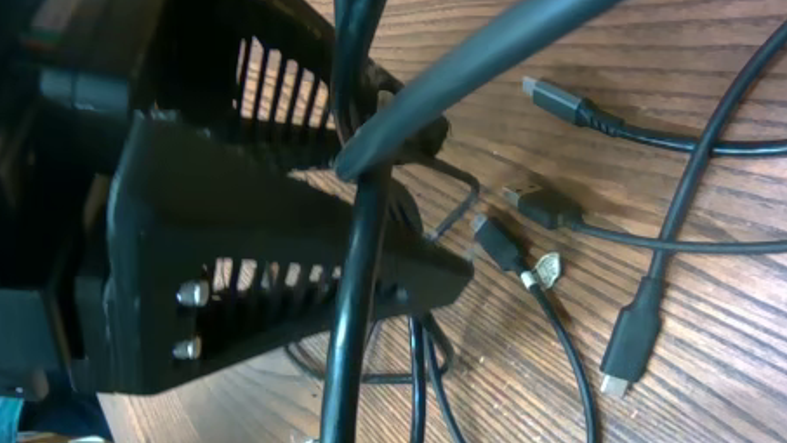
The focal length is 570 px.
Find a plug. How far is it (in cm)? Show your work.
Pixel: (629, 351)
Edges: (612, 397), (655, 278)
Apparent size = sqrt((655 - 612)**2 + (397 - 278)**2) = 127 px
True size ~ 4.4 cm
Distance = focal length * true size / apparent size = 570 * 4.4 / 127 = 19.7 cm
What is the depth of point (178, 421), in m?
0.483
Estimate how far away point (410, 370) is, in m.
0.272
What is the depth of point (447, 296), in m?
0.132
